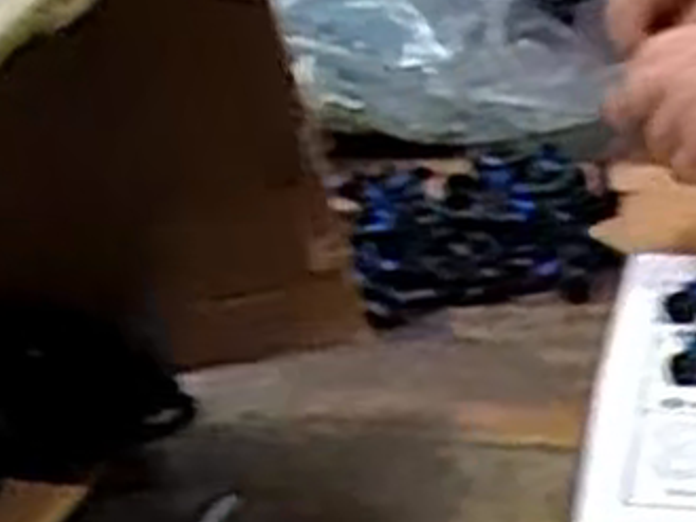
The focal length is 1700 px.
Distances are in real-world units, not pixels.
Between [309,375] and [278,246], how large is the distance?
0.055 meters

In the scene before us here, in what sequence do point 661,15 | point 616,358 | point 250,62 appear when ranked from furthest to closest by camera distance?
1. point 661,15
2. point 616,358
3. point 250,62

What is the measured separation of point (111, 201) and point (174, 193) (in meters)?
0.027

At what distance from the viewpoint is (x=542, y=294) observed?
0.761 meters

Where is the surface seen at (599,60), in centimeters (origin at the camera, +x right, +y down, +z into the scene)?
(14.3, -11.4, 95.8)

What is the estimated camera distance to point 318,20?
3.084ft

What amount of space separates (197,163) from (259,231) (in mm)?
44

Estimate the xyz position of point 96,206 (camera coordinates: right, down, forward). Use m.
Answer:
(-0.101, -0.022, 0.692)

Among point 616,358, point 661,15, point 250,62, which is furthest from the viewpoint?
point 661,15

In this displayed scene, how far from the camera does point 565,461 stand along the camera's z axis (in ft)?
2.111

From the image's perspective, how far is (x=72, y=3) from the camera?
489mm

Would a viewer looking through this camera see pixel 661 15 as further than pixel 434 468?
Yes

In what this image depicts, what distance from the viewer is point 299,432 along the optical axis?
2.211ft

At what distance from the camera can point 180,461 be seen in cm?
64.5

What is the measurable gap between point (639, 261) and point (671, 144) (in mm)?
64

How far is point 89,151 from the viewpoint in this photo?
26.33 inches

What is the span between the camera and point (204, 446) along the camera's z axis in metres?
0.651

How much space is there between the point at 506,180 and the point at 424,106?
0.098m

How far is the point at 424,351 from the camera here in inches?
28.51

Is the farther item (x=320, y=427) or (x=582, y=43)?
(x=582, y=43)

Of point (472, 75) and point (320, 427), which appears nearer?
point (320, 427)

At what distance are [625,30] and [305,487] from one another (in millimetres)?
398

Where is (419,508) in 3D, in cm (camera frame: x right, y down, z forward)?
(2.6, 9.1, 62.5)
